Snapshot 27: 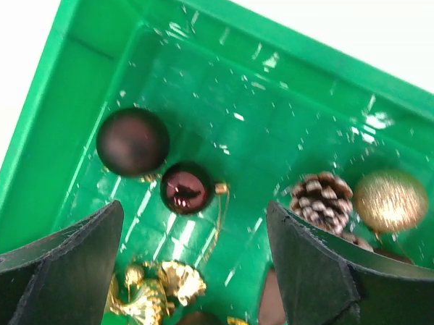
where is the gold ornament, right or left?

left

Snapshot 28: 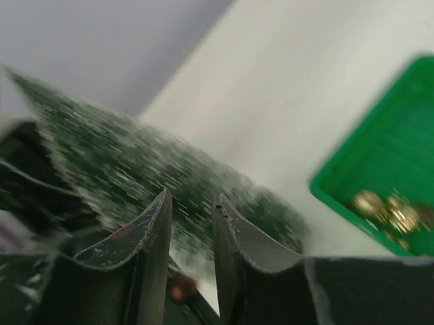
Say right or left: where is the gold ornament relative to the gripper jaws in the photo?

right

